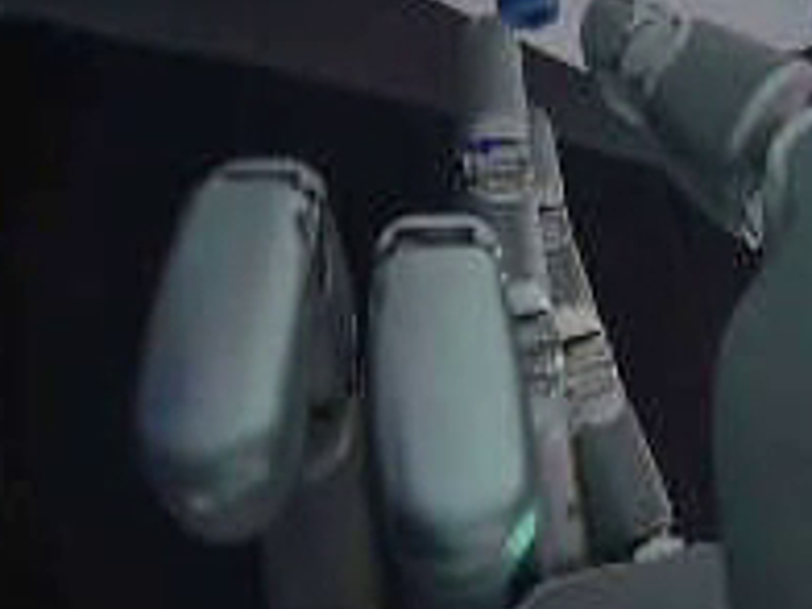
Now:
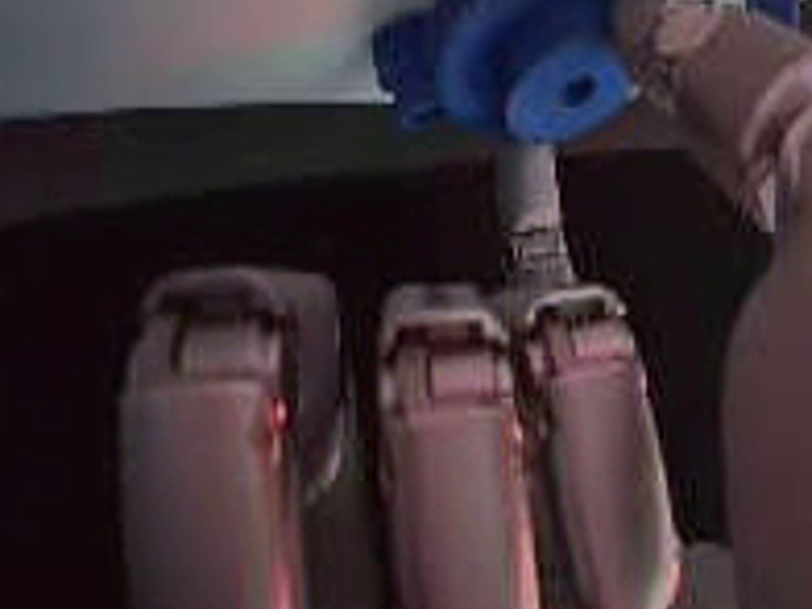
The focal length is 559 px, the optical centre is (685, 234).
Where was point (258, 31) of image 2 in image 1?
out of view
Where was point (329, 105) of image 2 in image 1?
out of view
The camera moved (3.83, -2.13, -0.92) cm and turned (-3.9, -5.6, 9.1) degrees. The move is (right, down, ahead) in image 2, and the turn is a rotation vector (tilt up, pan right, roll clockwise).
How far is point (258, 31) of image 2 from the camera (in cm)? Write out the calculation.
Match in image 1: out of view, so can't triangulate
Depth by eye ≈ 10.4 cm
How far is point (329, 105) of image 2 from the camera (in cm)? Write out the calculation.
Match in image 1: out of view, so can't triangulate
Depth by eye ≈ 15.5 cm
